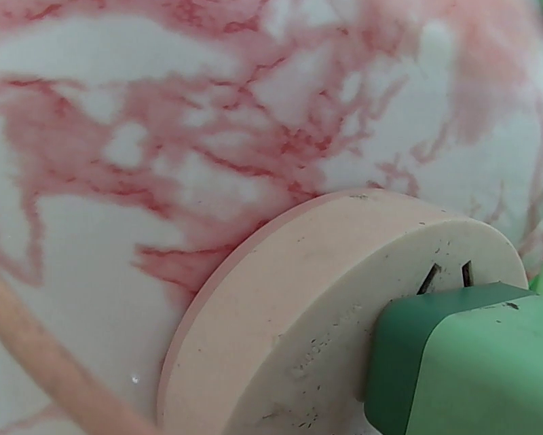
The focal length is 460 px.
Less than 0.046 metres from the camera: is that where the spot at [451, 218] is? no
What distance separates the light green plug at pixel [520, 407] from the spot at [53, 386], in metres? approx. 0.082 metres
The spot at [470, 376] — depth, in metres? approx. 0.063 metres
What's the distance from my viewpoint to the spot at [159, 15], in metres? approx. 0.076 metres
